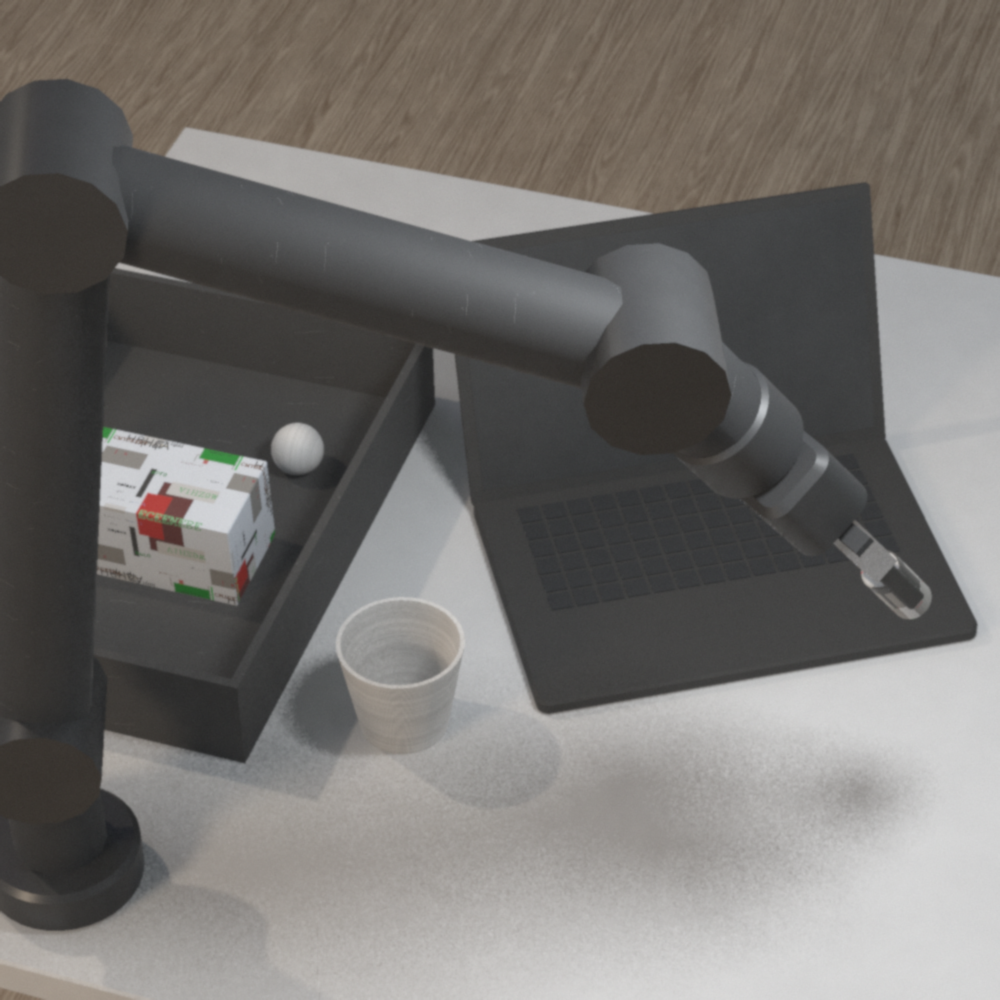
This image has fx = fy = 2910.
Q1. From the camera, how far is the cup at <401, 658>?
A. 6.7 feet
B. 3.1 feet
C. 4.5 feet
D. 9.9 feet
A1. A.

Q2. Determine whether the laptop at <654, 538> or the spot at <427, 189> is closer to the camera.
A. the spot at <427, 189>
B. the laptop at <654, 538>
A2. B.

Q3. I want to know how far the ball at <297, 449> is from the camera.
A. 7.2 feet
B. 15.8 feet
C. 3.3 feet
D. 1.5 feet
A3. A.

